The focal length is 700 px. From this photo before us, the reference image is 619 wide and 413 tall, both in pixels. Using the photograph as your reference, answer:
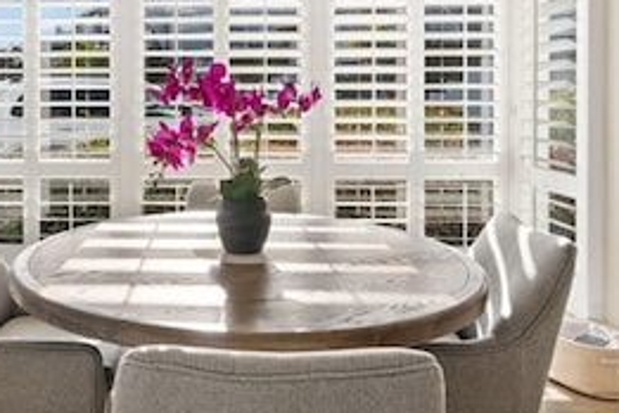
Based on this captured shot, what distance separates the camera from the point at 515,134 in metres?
4.27

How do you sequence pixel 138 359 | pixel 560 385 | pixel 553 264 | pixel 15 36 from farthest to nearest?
pixel 15 36
pixel 560 385
pixel 553 264
pixel 138 359

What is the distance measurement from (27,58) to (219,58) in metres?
1.16

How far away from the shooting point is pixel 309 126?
4.18 m

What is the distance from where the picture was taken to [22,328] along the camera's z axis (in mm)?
2196

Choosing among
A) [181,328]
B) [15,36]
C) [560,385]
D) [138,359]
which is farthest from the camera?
[15,36]

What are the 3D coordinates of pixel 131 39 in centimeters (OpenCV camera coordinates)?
(-106, -99, 396)

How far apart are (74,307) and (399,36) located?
3.04 metres

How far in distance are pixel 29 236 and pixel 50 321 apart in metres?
2.74

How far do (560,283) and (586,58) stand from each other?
6.02 feet

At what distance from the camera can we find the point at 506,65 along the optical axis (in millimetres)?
4217

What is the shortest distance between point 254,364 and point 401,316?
0.64 meters

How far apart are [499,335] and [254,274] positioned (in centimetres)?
63

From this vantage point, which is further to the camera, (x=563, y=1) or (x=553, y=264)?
(x=563, y=1)

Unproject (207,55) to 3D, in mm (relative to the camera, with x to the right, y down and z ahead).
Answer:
(-611, -892, 4029)

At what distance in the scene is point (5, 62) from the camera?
154 inches

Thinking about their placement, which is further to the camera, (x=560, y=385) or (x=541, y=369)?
(x=560, y=385)

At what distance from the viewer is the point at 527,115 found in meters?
4.10

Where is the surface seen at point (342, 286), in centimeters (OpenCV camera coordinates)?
(7, 19, 183)

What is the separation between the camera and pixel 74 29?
392 cm

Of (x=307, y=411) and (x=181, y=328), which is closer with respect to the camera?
(x=307, y=411)

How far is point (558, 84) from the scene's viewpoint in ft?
12.2

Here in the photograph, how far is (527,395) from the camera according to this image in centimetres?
197
